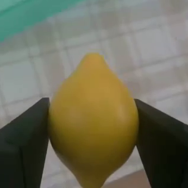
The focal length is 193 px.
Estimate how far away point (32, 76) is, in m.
0.189
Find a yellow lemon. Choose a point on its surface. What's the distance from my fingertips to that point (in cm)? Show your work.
Where the fingertips would meet: at (88, 111), depth ≈ 10.9 cm
Yellow lemon: at (93, 119), depth ≈ 8.0 cm
Forward = object depth − fingertip depth = 8.0 − 10.9 = -2.9 cm
Right of the fingertips ≈ -0.1 cm
Down from the fingertips ≈ -0.1 cm
Total distance = √(forward² + right² + down²) = √((-2.9)² + (-0.1)² + (-0.1)²) = 2.9 cm
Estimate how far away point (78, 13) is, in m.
0.201
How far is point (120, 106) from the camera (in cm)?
8.3
